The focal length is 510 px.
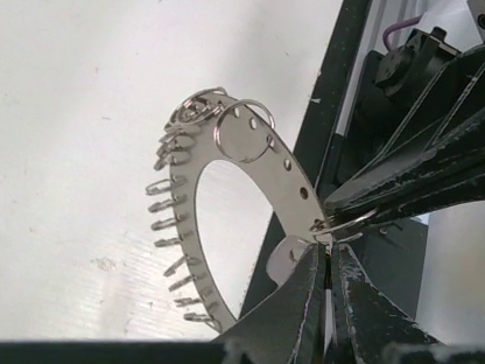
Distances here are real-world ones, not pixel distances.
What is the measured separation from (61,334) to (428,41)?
0.371m

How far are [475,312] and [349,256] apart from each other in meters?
0.439

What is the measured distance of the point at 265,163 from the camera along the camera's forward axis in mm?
170

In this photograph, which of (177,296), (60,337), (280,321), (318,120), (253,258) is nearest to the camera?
(280,321)

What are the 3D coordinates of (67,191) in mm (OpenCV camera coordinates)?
(-137, 8, 438)

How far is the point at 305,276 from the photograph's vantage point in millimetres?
112

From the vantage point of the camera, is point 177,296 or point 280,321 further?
point 177,296

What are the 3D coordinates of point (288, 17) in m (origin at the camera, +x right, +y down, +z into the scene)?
(0.055, -0.193, 0.596)

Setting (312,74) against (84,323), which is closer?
(84,323)

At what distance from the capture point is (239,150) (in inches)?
6.88

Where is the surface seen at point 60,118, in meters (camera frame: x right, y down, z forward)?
(-0.151, -0.053, 0.464)

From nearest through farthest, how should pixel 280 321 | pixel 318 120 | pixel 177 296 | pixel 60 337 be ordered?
1. pixel 280 321
2. pixel 60 337
3. pixel 177 296
4. pixel 318 120

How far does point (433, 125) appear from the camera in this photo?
164 mm

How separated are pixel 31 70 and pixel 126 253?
0.600 feet

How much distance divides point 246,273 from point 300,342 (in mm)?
372

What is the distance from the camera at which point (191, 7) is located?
0.559 meters

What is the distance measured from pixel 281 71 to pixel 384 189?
0.425 metres

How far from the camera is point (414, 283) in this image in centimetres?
48.5

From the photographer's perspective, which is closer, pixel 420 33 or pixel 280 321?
pixel 280 321

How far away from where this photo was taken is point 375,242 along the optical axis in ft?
1.624

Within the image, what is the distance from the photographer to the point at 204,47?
0.541 meters

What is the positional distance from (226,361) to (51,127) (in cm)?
45.5

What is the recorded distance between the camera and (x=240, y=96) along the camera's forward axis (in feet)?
1.728
